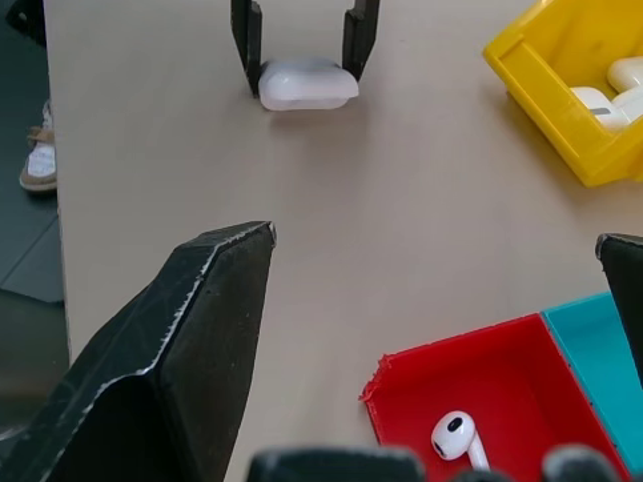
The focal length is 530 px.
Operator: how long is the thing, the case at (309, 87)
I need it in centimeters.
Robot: 5.8
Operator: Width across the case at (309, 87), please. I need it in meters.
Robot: 0.030
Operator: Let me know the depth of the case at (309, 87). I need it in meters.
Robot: 0.304
